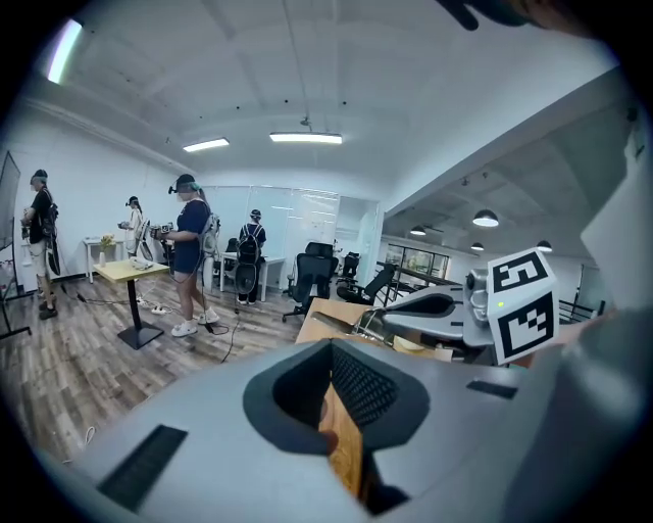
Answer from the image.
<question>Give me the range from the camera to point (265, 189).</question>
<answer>335 centimeters.</answer>
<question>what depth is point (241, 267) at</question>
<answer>216 centimeters.</answer>
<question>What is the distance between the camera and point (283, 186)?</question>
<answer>331 centimeters.</answer>
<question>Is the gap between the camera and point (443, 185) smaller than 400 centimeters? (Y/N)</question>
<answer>Y.</answer>
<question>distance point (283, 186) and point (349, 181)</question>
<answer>153 centimeters.</answer>
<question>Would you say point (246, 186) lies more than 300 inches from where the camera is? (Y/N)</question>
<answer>N.</answer>
